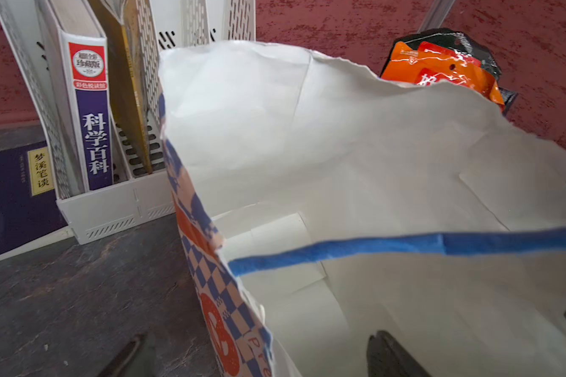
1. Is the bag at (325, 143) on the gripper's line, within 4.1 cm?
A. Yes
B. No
B
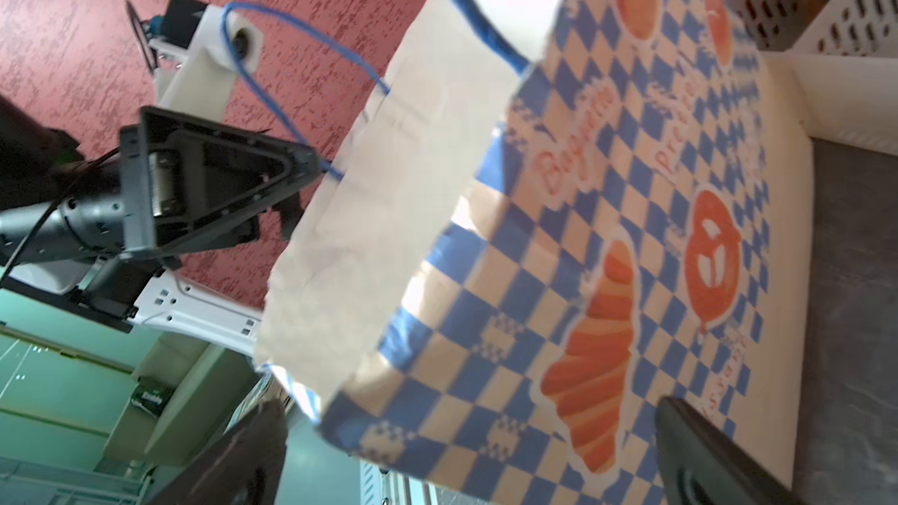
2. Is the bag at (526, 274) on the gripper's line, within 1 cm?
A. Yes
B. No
B
